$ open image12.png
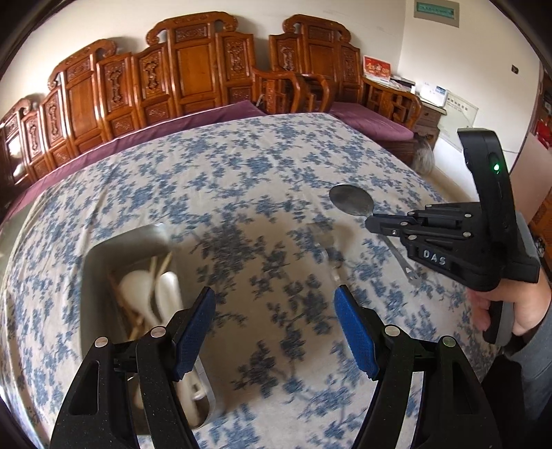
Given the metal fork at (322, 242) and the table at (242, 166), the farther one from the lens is the table.
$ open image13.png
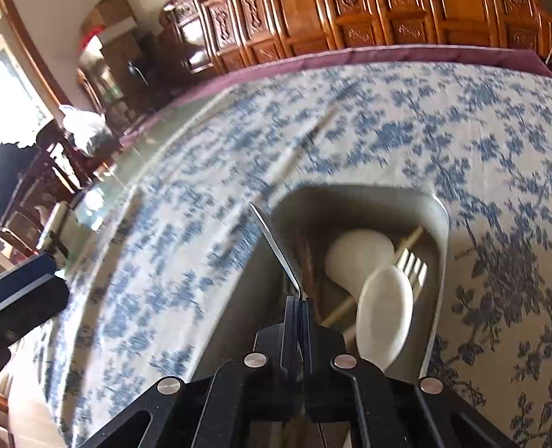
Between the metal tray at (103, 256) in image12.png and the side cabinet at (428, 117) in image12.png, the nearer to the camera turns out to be the metal tray.
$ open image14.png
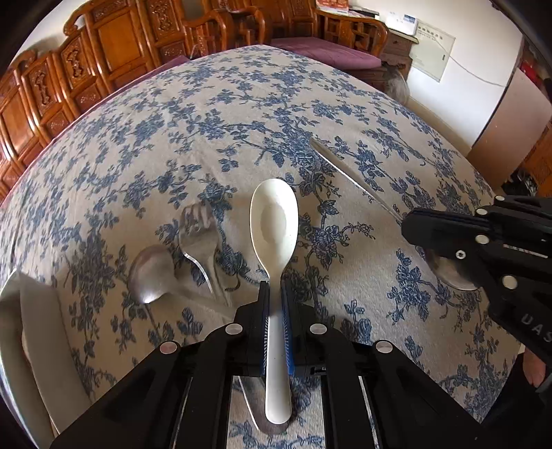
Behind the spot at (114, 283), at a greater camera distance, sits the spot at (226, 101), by 108 millimeters.
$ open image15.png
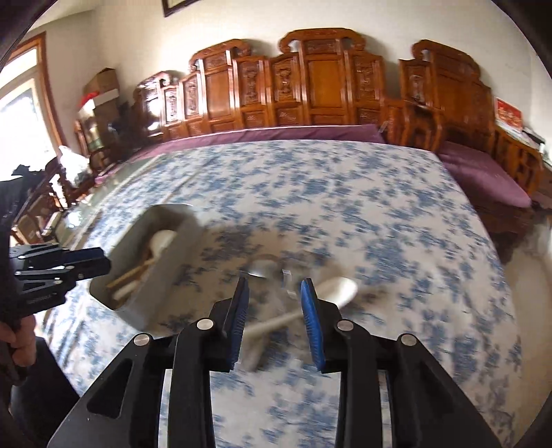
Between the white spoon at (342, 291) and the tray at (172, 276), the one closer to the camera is the white spoon.
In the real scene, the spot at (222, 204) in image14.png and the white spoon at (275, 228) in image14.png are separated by 48 millimeters, point to point.
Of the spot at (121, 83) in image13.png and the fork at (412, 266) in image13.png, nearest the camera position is the fork at (412, 266) in image13.png.
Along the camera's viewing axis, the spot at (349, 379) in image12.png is 162 millimeters out.
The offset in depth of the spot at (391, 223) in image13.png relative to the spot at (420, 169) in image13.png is -53 millimeters.
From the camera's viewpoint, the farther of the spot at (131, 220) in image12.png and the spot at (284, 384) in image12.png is the spot at (131, 220) in image12.png.
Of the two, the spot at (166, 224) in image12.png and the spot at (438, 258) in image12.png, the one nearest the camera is the spot at (438, 258) in image12.png.
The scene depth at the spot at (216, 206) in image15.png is 408 millimeters.
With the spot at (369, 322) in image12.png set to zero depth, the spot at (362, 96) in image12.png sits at 1134 millimeters.
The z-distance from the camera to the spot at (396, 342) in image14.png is 113 millimeters.
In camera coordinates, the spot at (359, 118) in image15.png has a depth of 1031 millimeters.
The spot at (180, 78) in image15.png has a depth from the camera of 1221 millimeters.
